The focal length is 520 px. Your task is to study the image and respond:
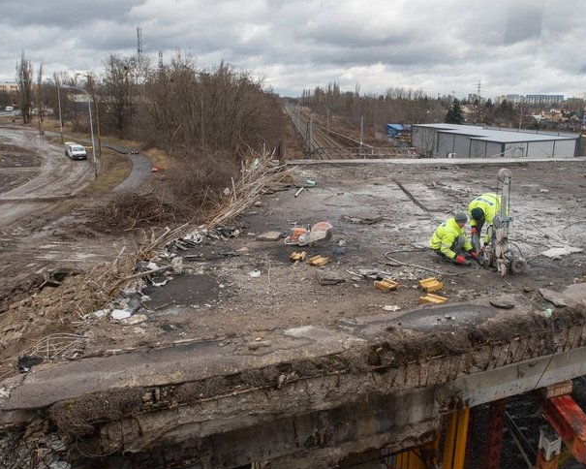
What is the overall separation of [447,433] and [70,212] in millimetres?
22172

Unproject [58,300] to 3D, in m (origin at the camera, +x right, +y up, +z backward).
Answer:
(-5.02, -1.45, -11.68)

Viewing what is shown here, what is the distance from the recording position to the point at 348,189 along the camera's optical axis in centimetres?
1317

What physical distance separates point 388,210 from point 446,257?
11.9 ft

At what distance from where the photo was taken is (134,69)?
179ft

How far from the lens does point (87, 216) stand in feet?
75.2

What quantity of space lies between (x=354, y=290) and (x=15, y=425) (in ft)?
11.9

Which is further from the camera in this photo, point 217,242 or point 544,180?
point 544,180

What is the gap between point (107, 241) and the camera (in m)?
19.4

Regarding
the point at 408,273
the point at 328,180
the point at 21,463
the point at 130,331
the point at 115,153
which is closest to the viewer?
the point at 21,463

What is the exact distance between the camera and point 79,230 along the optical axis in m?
20.7

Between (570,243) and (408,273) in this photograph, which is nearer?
(408,273)

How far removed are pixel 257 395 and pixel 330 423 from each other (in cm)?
85

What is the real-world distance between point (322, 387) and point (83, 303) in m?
3.44

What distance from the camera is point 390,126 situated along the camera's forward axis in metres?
56.0

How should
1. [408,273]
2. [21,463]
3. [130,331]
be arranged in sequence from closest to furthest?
[21,463] → [130,331] → [408,273]

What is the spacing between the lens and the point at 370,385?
14.7 ft

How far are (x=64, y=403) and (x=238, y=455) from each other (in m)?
1.47

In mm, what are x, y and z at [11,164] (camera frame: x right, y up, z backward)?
(-19712, 4841, -39152)

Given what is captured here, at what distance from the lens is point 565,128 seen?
2119 inches

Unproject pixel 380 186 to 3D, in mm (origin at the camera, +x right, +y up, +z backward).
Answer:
(2310, 1253, -13718)

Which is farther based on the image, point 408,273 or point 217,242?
point 217,242

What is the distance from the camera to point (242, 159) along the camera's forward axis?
91.7 feet
